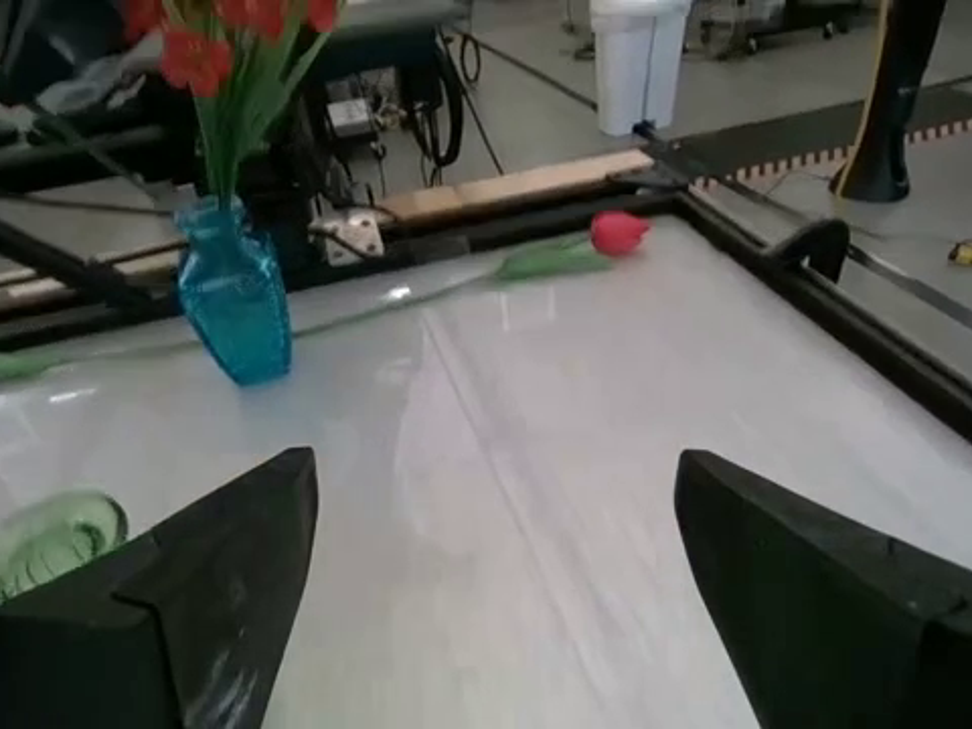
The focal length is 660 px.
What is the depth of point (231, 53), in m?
0.35
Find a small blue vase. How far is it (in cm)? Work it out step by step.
Location: (229, 280)
Edges: (209, 200), (254, 382)
Span in the image = sqrt((254 - 209)^2 + (382 - 200)^2) = 187 px
Real span: about 13.1 cm
Distance = focal length * real span / span in the image = 660 * 13.1 / 187 = 46.2 cm
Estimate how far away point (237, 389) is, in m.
0.48
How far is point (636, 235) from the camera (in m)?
0.57
